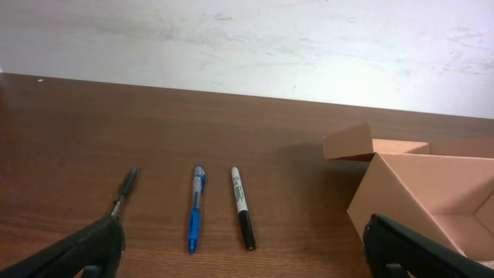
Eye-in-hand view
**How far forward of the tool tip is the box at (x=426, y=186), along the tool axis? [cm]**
Something like 19.0 cm.

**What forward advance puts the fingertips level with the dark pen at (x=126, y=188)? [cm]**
Approximately 19.2 cm.

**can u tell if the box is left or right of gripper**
From what I can see, right.

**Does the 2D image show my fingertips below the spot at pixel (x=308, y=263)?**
No.

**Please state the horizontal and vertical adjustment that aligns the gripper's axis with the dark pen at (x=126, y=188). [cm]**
The gripper should go 15.8 cm to the left and 12.8 cm down.

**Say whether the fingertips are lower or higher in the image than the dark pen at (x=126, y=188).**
The fingertips are lower in the image.

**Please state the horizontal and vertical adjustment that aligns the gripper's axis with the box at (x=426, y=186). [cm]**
To center the box at (x=426, y=186) on the tool axis, the gripper moves 23.0 cm to the right and 12.3 cm down.

